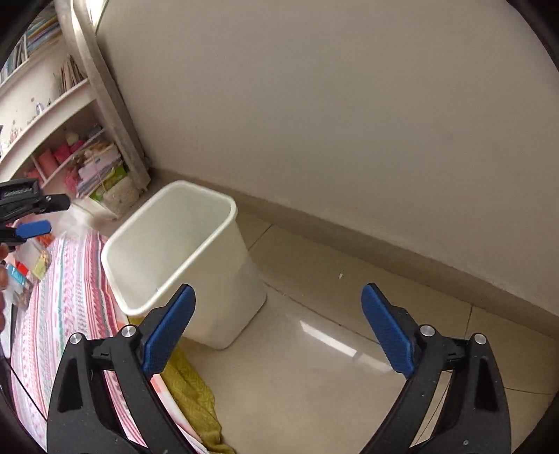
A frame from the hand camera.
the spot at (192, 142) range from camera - 24 in
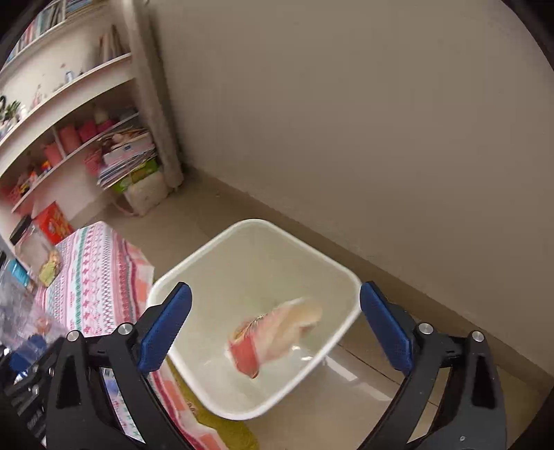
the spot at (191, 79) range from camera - 22 in
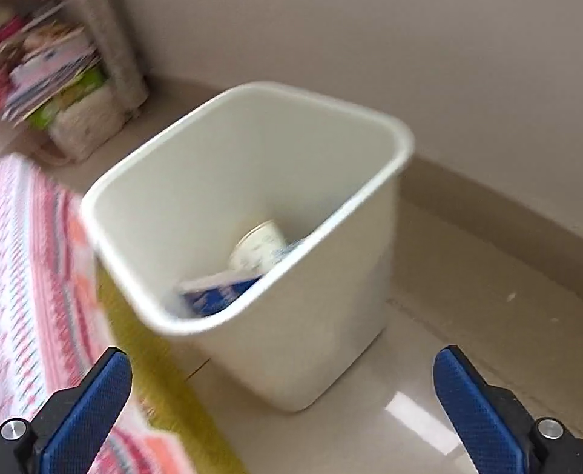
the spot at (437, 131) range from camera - 17 in
